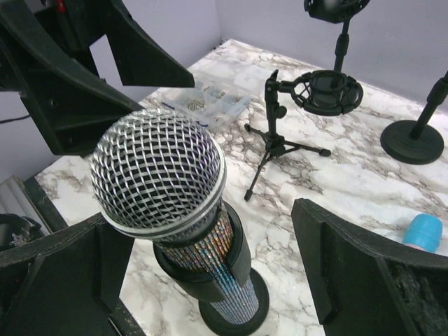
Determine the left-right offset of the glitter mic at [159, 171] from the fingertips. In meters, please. left by 0.017
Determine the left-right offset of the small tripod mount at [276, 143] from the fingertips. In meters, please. right by 0.104
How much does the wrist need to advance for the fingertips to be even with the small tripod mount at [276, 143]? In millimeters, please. 293
